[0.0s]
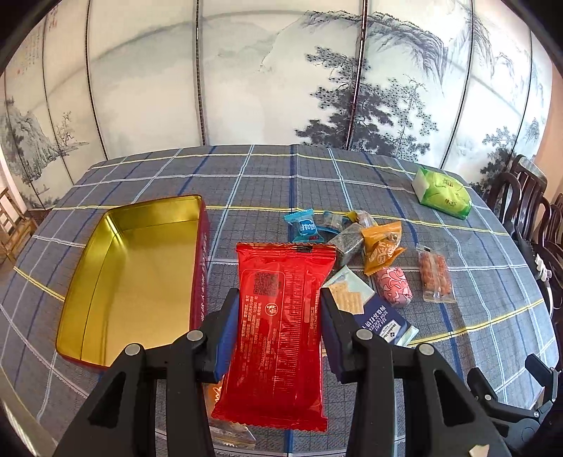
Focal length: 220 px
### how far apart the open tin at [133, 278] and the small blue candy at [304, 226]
roughly 9.7 in

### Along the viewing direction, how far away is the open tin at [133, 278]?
roughly 9.5 in

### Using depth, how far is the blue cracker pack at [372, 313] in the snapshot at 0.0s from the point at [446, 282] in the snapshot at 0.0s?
roughly 5.0 in

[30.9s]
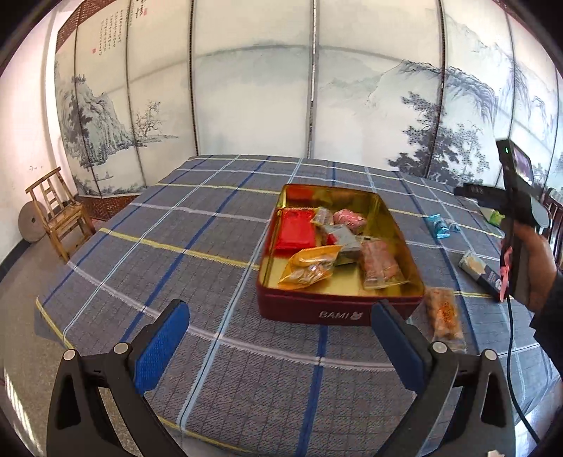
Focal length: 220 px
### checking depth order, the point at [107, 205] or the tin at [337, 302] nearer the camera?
the tin at [337, 302]

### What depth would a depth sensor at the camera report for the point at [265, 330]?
roughly 8.3 in

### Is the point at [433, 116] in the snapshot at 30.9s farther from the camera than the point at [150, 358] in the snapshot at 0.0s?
yes

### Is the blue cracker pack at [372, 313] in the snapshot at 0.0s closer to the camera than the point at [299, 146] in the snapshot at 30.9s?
yes

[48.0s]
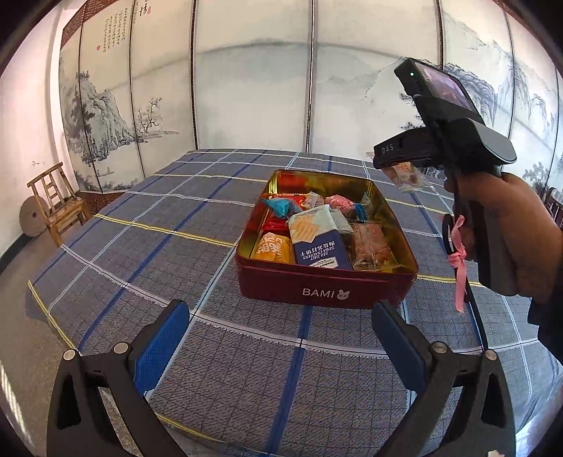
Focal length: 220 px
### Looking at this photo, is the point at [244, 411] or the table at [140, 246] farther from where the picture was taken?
the table at [140, 246]

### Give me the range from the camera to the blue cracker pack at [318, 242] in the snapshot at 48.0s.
roughly 9.3 in

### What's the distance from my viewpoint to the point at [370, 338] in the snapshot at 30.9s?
roughly 7.8 in

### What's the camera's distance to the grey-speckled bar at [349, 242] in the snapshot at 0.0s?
roughly 10.0 in

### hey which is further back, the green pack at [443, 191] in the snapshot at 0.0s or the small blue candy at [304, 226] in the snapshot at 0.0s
the green pack

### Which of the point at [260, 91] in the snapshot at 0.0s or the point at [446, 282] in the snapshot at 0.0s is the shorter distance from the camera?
the point at [446, 282] in the snapshot at 0.0s

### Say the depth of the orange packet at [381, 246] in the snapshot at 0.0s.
roughly 10.2 in

